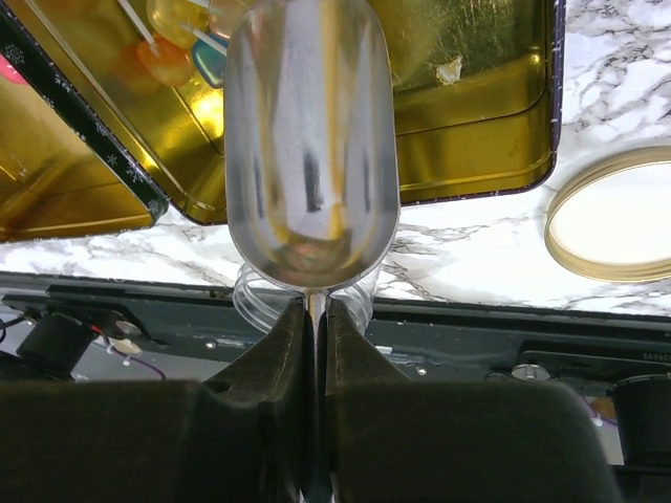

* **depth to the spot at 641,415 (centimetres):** 28
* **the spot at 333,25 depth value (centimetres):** 12
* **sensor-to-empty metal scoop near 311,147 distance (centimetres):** 12
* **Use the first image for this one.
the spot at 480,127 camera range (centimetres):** 17
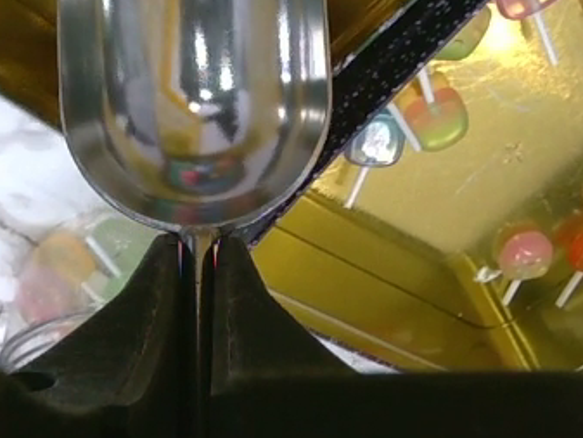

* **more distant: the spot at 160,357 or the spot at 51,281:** spot at 51,281
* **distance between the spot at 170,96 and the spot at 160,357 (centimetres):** 8
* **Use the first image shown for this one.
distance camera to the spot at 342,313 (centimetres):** 12
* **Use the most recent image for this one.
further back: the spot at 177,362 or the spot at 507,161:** spot at 507,161
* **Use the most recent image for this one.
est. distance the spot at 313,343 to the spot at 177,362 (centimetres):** 2
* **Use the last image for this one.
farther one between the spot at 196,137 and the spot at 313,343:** spot at 196,137
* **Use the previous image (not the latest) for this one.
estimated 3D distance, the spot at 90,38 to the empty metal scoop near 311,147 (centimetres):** 11
